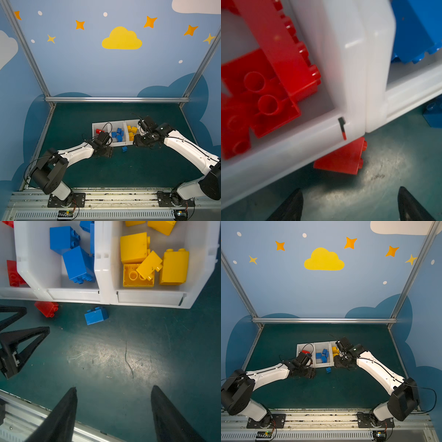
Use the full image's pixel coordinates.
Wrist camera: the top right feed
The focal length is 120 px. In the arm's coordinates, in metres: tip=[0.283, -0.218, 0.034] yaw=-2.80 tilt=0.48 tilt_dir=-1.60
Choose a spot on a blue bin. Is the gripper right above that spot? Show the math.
Blue bin: pixel (433, 76)
Spot straight below the gripper: (343, 173)
Gap right in the picture ~ 0.057 m
Gap up in the picture ~ 0.079 m
Picture right, in the arm's axes = (cos(yaw), sin(yaw)) = (cos(-2.80), sin(-2.80)) = (-0.942, -0.335)
Picture up, in the arm's axes = (-sin(yaw), cos(yaw)) = (0.335, -0.942)
Move = gap right * picture right + gap up * picture up = 0.057 * (-0.942, -0.335) + 0.079 * (0.335, -0.942) = (-0.027, -0.094) m
Target = tip + move = (0.283, -0.218) + (-0.027, -0.094) = (0.256, -0.312) m
Distance to move = sqrt((-0.027)**2 + (-0.094)**2) = 0.098 m
Lined up (within 0.02 m)? 0.098 >= 0.02, so no
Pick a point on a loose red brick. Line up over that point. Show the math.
Loose red brick: pixel (343, 159)
Spot straight below the gripper: (343, 173)
Gap right in the picture ~ -0.002 m
Gap up in the picture ~ 0.019 m
Picture right, in the arm's axes = (cos(yaw), sin(yaw)) = (cos(-2.80), sin(-2.80)) = (-0.942, -0.335)
Picture up, in the arm's axes = (-sin(yaw), cos(yaw)) = (0.335, -0.942)
Move = gap right * picture right + gap up * picture up = -0.002 * (-0.942, -0.335) + 0.019 * (0.335, -0.942) = (0.008, -0.017) m
Target = tip + move = (0.283, -0.218) + (0.008, -0.017) = (0.291, -0.235) m
Distance to move = sqrt(0.008**2 + (-0.017)**2) = 0.019 m
Lined up to begin with (within 0.02 m)? 0.019 < 0.02, so yes
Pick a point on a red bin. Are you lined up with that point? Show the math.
Red bin: pixel (290, 141)
Spot straight below the gripper: (343, 173)
Gap right in the picture ~ -0.036 m
Gap up in the picture ~ 0.040 m
Picture right, in the arm's axes = (cos(yaw), sin(yaw)) = (cos(-2.80), sin(-2.80)) = (-0.942, -0.335)
Picture up, in the arm's axes = (-sin(yaw), cos(yaw)) = (0.335, -0.942)
Move = gap right * picture right + gap up * picture up = -0.036 * (-0.942, -0.335) + 0.040 * (0.335, -0.942) = (0.047, -0.026) m
Target = tip + move = (0.283, -0.218) + (0.047, -0.026) = (0.330, -0.244) m
Distance to move = sqrt(0.047**2 + (-0.026)**2) = 0.054 m
Lined up (within 0.02 m)? 0.054 >= 0.02, so no
